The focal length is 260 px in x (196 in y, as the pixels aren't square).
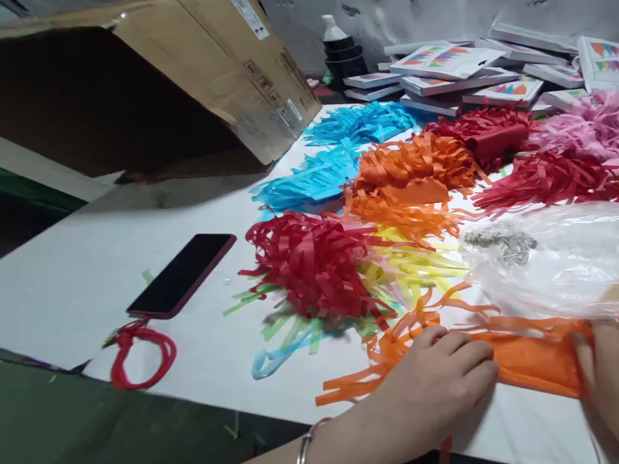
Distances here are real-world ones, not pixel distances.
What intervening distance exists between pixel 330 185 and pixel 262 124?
27.6 cm

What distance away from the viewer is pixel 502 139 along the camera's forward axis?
0.341 meters

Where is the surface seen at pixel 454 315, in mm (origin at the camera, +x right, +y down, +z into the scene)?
(158, 136, 276)

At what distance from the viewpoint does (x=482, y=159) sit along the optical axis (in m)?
0.357

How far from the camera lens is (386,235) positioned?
1.175 ft

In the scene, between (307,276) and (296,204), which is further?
(296,204)

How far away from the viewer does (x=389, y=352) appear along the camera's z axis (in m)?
0.288

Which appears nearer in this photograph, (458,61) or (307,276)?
(307,276)

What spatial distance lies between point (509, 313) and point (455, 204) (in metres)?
0.234

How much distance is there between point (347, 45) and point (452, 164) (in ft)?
2.407

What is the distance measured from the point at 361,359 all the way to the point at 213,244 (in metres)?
0.353

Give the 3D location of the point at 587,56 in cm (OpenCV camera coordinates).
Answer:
(54.3, -50.8, 32.6)

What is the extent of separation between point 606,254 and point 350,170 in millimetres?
458

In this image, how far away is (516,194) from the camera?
1.020ft

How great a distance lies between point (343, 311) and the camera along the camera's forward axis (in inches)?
12.54

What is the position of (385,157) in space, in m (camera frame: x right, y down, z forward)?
(0.116, -0.169, 0.431)

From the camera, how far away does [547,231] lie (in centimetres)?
25.6

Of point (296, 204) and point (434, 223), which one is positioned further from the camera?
point (296, 204)

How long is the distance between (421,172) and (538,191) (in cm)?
20.0

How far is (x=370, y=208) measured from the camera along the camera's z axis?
37.8cm

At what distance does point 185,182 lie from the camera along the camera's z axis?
796 mm
